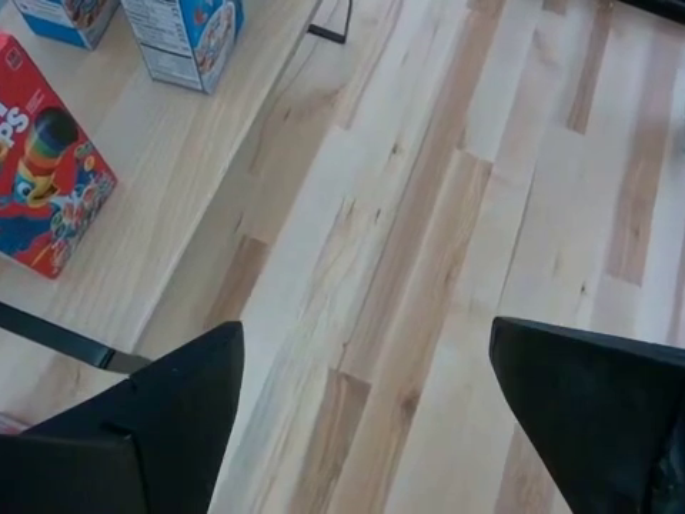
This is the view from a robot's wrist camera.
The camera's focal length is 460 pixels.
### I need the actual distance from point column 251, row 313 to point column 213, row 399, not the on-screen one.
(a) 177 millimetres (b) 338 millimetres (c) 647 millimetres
b

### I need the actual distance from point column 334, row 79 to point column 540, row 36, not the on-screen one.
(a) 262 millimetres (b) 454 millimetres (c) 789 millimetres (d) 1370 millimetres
a

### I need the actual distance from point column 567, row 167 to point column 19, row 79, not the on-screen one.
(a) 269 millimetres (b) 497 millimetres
b

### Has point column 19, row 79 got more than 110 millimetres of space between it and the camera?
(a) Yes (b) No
a

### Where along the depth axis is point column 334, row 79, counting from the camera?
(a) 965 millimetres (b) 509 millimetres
b

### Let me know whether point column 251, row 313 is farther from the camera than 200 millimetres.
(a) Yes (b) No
a

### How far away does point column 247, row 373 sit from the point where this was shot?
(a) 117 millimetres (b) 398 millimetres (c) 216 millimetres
b

